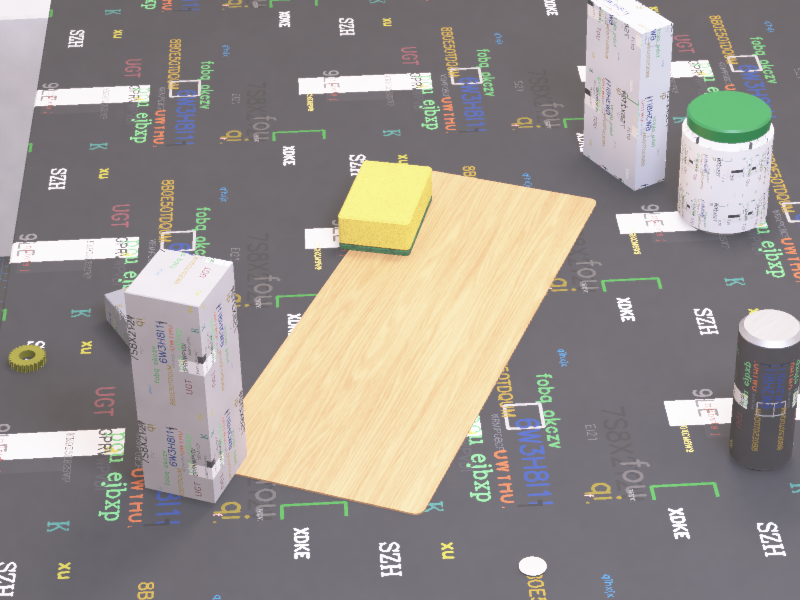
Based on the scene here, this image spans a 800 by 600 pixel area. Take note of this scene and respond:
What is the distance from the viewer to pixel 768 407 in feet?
6.019

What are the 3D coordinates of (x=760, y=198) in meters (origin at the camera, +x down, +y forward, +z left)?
(-0.098, 2.163, -0.349)

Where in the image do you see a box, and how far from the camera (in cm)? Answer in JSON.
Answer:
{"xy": [627, 90], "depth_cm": 220.1}

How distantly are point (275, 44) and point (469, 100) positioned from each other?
255 millimetres

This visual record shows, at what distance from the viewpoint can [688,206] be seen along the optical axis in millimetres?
2176

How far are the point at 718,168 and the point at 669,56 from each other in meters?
0.131

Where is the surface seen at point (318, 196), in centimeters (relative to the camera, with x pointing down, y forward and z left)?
(-10.4, 225.3, 8.2)

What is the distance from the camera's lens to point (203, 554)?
1803mm

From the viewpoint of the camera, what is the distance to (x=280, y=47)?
99.10 inches

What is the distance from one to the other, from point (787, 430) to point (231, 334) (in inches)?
18.40

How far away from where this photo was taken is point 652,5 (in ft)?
8.480

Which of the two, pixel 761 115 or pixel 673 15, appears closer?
pixel 761 115

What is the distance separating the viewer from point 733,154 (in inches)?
83.47

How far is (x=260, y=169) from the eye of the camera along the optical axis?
2298mm

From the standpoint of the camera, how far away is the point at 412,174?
7.241 feet

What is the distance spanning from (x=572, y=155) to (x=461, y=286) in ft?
0.883

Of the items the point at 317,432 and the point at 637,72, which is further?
the point at 637,72

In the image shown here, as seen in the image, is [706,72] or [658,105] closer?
[658,105]
